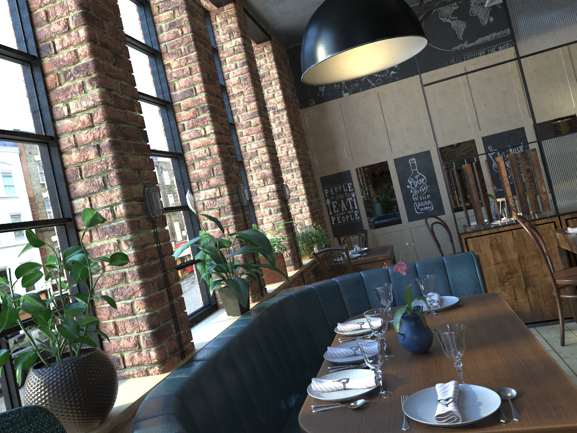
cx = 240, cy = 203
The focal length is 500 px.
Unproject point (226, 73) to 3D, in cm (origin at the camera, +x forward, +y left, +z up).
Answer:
(438, 14, 115)

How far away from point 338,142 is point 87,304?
4.83 metres

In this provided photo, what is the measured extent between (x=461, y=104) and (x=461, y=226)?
1.39m

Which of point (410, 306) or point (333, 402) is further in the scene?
point (410, 306)

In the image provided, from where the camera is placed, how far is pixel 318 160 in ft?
20.2

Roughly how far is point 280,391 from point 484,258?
2.40 metres

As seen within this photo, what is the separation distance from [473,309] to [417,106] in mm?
3838

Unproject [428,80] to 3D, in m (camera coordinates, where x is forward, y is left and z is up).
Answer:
(5.72, -2.15, 1.41)

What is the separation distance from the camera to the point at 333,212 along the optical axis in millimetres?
6124

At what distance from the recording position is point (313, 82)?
225 cm

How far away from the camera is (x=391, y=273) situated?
10.4 ft

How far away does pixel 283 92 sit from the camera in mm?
5472

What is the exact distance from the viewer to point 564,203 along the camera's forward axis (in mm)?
3834

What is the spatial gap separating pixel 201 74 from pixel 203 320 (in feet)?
4.98

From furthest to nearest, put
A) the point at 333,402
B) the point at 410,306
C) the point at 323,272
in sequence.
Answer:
1. the point at 323,272
2. the point at 410,306
3. the point at 333,402

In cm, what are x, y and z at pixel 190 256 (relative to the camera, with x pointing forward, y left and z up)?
(306, 31, -33)

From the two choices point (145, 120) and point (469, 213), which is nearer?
point (145, 120)

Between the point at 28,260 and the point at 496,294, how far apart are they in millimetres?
2272

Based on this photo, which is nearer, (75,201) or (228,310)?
(75,201)

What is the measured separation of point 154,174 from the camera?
2.23 meters

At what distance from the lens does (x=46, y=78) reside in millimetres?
2055

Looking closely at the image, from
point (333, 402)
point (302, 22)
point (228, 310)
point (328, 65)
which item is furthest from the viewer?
point (302, 22)

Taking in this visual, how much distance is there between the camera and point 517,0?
388cm
